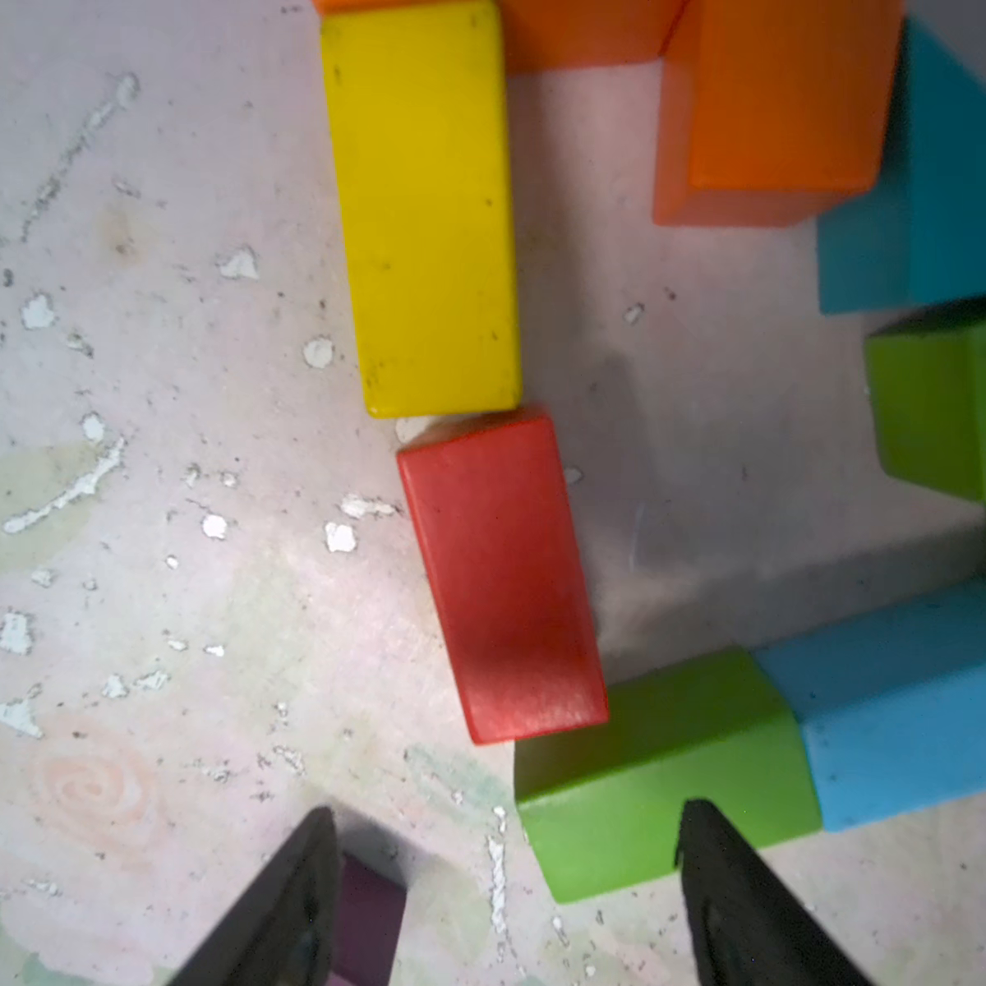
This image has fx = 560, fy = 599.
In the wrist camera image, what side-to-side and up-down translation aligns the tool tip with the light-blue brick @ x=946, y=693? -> right by 9.0 cm; up by 0.7 cm
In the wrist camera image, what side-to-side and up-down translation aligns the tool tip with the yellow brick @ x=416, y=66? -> left by 1.3 cm; up by 10.7 cm
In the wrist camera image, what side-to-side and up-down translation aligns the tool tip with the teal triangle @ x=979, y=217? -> right by 7.7 cm; up by 8.7 cm
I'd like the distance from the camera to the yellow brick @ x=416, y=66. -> 8.9 cm
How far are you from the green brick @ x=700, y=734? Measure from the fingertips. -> 4.9 cm
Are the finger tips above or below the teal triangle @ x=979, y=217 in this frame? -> below
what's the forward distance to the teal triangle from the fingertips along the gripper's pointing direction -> 3.7 cm
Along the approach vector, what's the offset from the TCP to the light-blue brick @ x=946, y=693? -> 2.1 cm
